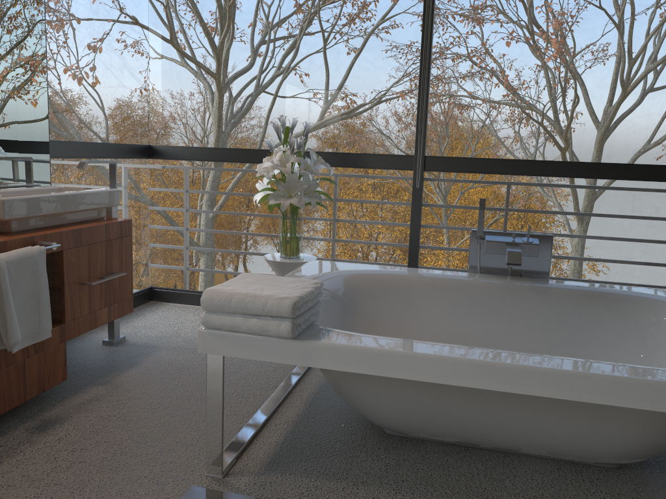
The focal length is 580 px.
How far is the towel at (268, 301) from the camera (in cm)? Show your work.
Opposite edges: (200, 299), (319, 310)
Real span ≈ 39.5 cm
Span in the image = sqrt((319 - 200)^2 + (310 - 299)^2) = 120 px
Depth = focal length * real span / span in the image = 580 * 39.5 / 120 = 190.9 cm
